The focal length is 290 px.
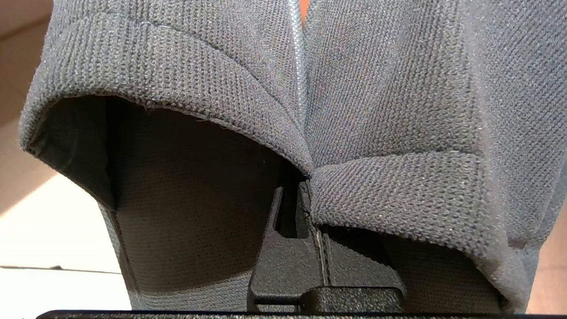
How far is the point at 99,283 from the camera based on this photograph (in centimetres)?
42.2

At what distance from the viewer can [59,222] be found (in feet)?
2.155

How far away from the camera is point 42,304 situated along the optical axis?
1.355 feet

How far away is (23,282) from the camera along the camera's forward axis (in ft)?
1.384

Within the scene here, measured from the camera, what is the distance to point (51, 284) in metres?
0.422

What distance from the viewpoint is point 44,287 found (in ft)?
1.381

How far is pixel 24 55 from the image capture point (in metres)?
1.010
